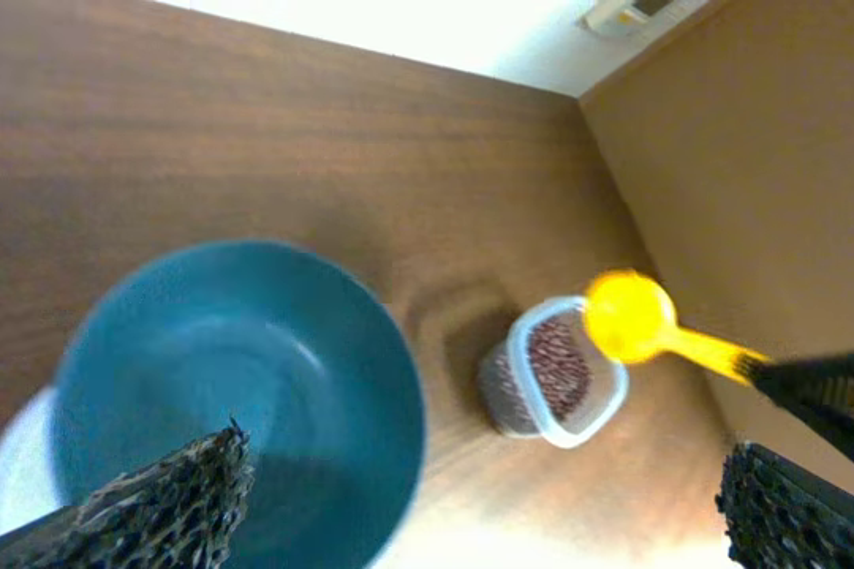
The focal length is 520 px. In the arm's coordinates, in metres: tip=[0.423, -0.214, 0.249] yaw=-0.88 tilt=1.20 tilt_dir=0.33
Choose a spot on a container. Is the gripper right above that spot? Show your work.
Container: pixel (609, 406)
Spot straight below the gripper: (138, 567)
Gap right in the picture ≈ 0.337 m
Gap up in the picture ≈ 0.160 m
Picture right, in the arm's axes = (cos(yaw), sin(yaw)) = (cos(-0.88), sin(-0.88)) = (0.637, -0.771)
Picture up, in the arm's axes = (-sin(yaw), cos(yaw)) = (0.771, 0.637)
Move = gap right × picture right + gap up × picture up = 0.337 × (0.637, -0.771) + 0.160 × (0.771, 0.637) = (0.338, -0.158) m
Goal = tip + move = (0.423, -0.214) + (0.338, -0.158) = (0.761, -0.372) m
Length of the move = √(0.338² + (-0.158)²) = 0.373 m
Lined up (within 0.02 m)? 0.373 ≥ 0.02, so no
